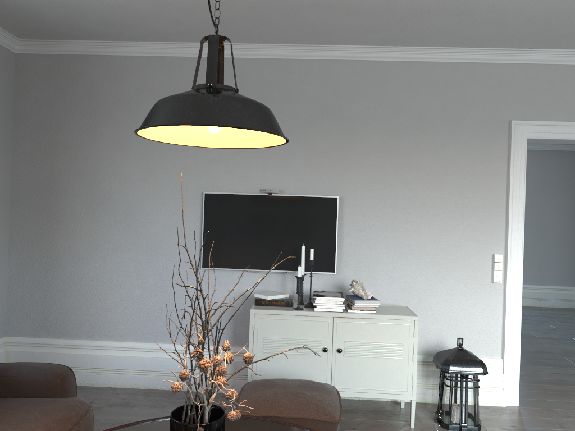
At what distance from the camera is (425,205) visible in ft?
12.8

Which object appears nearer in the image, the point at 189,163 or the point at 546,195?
the point at 189,163

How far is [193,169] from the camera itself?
397 cm

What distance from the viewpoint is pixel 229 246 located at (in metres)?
3.92

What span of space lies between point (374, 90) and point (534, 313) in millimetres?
5549

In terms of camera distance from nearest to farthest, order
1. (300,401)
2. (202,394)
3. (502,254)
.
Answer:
(202,394)
(300,401)
(502,254)

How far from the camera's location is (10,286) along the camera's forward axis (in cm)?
403

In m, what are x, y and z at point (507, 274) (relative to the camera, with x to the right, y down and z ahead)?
(1.69, 0.48, 3.82)

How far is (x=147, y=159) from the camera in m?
3.99

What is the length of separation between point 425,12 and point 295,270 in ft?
6.71

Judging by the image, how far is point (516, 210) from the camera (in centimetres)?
384

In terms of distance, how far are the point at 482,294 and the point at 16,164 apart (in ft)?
12.6

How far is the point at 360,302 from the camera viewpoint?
3439 millimetres

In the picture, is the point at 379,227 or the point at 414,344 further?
the point at 379,227

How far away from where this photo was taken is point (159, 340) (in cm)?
398

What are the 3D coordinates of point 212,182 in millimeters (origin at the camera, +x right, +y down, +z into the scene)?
(-597, -236, 3964)

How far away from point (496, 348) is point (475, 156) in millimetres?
1499

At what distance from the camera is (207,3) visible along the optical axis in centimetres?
316

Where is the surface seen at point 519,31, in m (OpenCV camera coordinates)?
(1.60, -1.25, 3.44)

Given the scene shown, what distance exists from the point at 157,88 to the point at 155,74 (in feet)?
0.36

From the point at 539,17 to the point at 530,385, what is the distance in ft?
9.91

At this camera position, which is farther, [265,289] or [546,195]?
[546,195]

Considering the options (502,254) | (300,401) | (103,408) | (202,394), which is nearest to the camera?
(202,394)
